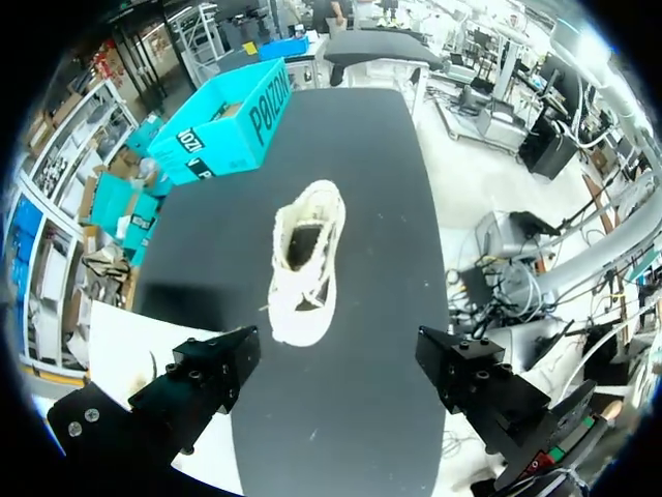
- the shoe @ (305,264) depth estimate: 26.9 cm
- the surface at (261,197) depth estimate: 42.3 cm
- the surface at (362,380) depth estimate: 28.5 cm
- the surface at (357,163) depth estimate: 44.3 cm
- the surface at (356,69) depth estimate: 186.6 cm
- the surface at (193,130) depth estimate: 32.2 cm
